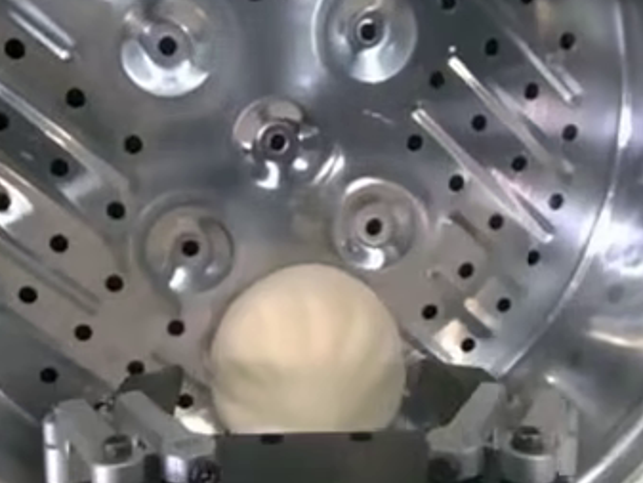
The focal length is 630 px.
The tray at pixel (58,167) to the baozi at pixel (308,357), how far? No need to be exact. approximately 12cm
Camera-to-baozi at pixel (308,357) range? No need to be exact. approximately 24cm
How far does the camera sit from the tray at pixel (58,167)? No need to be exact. approximately 22cm
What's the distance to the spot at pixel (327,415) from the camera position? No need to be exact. approximately 24cm
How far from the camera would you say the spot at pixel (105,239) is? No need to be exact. approximately 23cm
